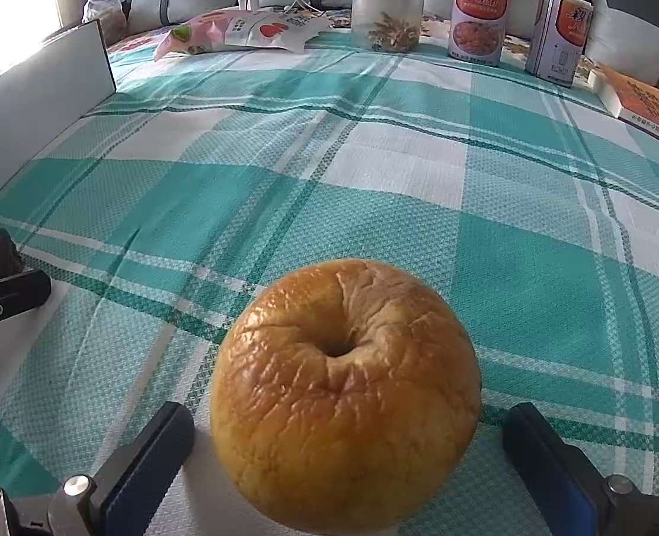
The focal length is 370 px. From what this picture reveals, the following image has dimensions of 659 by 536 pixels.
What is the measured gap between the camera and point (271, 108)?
0.825ft

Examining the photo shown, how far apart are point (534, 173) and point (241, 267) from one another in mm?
177

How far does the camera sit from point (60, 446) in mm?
95

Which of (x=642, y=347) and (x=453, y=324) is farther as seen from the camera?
(x=642, y=347)

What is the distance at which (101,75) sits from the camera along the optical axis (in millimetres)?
313

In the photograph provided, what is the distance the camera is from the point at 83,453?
0.309 feet

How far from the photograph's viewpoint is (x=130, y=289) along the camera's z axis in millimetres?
143

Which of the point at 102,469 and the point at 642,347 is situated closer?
the point at 102,469

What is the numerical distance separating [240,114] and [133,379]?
20.2cm

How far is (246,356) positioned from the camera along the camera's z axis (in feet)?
0.237

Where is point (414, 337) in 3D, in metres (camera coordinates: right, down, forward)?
(0.017, 0.014, 0.071)

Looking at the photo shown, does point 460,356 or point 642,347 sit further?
point 642,347

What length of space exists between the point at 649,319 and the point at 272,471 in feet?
0.566

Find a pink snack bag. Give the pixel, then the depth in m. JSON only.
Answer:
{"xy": [235, 33], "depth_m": 0.360}

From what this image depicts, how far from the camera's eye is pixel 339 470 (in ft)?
0.191

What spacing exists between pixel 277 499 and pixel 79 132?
1.192ft

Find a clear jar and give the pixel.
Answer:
(388, 3)

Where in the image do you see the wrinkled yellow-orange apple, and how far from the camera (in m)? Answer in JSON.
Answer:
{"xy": [344, 395], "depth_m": 0.064}

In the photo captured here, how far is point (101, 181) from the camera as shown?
0.676 ft

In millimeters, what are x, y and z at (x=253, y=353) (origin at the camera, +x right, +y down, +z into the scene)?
(-16, 17, 72)
